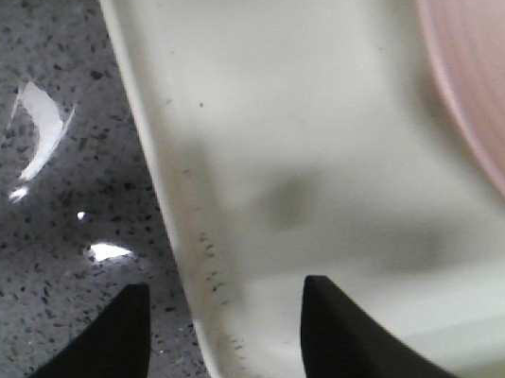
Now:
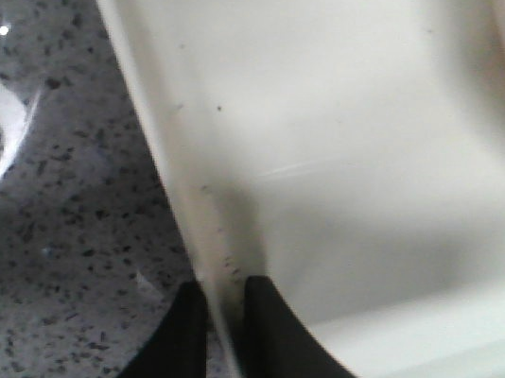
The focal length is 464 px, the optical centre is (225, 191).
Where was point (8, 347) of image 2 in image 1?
[44, 296]
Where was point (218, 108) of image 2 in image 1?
moved
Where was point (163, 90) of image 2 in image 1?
moved
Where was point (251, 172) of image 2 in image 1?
moved
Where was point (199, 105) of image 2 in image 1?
moved
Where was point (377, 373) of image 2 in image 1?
hidden
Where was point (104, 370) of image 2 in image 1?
hidden
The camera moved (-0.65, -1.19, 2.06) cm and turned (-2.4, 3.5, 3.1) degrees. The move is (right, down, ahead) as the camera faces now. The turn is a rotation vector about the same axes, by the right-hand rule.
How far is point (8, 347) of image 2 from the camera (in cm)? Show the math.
In image 1: (44, 296)
Lens distortion: small
Corrected for the turn = (44, 296) rotated by (2.4, -3.5, -3.1) degrees = (18, 289)
Shift in y = 289 − 347 = -58 px
Pixels from centre = 289 − 191 = 98 px
Depth = (focal length × move down − pixels from centre × move ahead) / shift = (464 × (-1.19) − 98 × 2.06) / (-58) = (-552.16 − 201.88) / (-58) = -754.04 / (-58) = 13.0 cm
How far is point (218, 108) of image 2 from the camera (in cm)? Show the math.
In image 1: it moved, so can't triangulate
Estimated depth ≈ 9.9 cm
